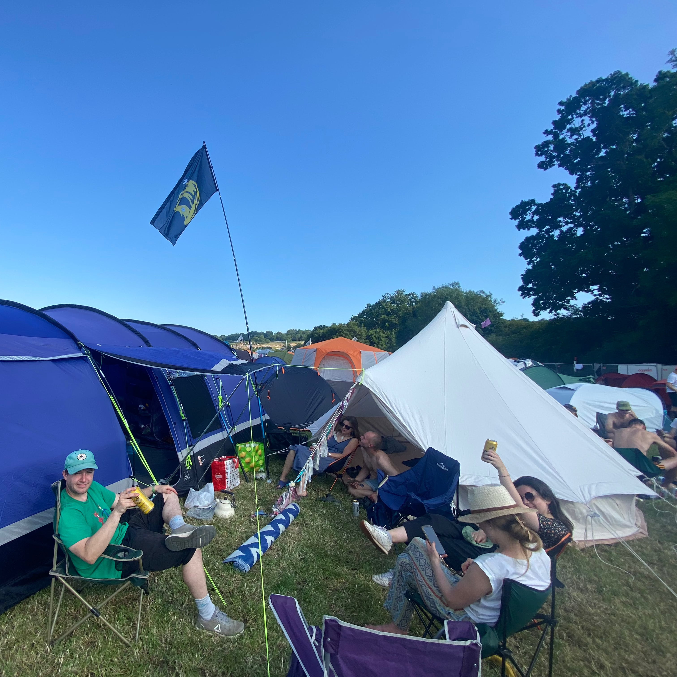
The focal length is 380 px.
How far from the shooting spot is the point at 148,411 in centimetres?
566

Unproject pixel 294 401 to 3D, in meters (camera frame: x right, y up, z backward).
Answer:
(-0.74, -1.07, -6.45)

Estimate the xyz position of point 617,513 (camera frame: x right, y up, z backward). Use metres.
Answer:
(2.77, -1.74, -3.79)

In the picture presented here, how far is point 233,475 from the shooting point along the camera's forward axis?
472cm

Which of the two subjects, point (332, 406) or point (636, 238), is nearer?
point (332, 406)

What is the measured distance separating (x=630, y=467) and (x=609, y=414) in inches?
92.5

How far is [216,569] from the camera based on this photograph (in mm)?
3064

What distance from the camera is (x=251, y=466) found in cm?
533

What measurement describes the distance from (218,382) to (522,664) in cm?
462

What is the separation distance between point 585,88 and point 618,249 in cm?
870

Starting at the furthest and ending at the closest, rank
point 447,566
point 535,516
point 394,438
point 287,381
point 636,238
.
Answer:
point 636,238 > point 287,381 > point 394,438 > point 447,566 > point 535,516

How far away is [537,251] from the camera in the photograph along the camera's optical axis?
20422mm

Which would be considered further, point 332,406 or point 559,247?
point 559,247

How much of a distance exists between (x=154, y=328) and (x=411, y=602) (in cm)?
647

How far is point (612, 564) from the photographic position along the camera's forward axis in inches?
132

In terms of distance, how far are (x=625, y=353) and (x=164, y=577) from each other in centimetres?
1924

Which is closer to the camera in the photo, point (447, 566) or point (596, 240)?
point (447, 566)

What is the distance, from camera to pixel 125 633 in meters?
2.38

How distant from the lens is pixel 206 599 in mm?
2428

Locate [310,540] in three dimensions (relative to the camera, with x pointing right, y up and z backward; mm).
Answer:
(-267, -1902, -3600)

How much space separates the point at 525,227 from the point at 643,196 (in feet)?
17.5

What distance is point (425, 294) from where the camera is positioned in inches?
1593

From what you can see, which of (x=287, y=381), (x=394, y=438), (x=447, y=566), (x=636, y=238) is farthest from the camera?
(x=636, y=238)
